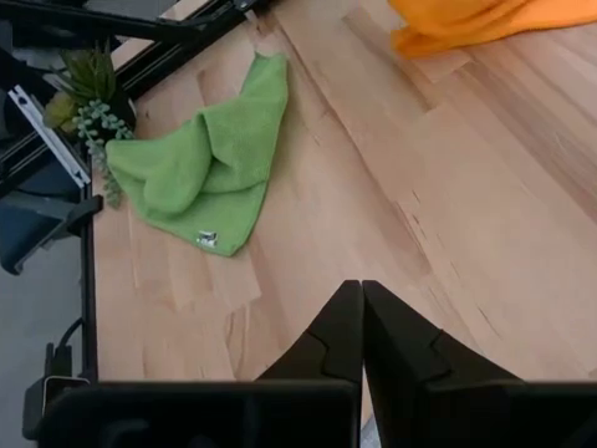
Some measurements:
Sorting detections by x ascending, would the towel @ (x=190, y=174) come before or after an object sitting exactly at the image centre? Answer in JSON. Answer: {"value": "before"}
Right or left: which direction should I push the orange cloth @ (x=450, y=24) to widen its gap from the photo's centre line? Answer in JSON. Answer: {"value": "right"}
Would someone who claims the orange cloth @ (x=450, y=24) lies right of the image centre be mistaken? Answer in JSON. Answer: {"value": "no"}
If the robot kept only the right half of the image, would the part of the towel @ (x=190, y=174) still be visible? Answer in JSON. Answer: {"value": "no"}
